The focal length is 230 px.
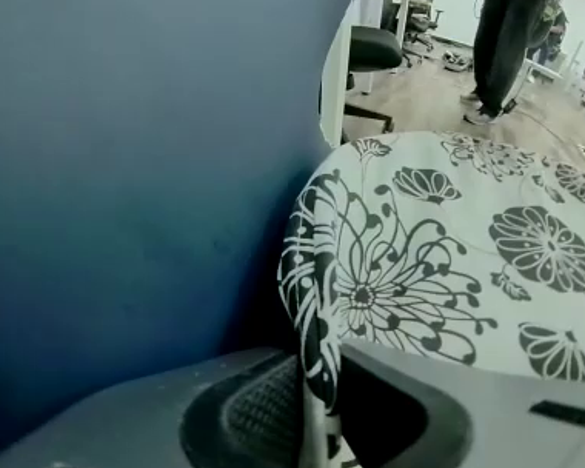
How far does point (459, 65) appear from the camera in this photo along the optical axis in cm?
190.9

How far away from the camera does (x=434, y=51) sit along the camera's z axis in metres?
2.613

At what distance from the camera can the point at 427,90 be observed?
145.8 centimetres

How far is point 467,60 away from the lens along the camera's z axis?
6.274 ft

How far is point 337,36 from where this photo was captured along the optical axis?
0.429 meters

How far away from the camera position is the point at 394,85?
1.492 m

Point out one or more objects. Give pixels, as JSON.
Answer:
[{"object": "printed fabric", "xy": [496, 257]}]

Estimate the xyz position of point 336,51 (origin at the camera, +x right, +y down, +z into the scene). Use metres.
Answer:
(0.096, -0.438, 0.458)

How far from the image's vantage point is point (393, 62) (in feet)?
1.790

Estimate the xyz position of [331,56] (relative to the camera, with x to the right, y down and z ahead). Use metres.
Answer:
(0.087, -0.432, 0.469)

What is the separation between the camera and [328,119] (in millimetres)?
611
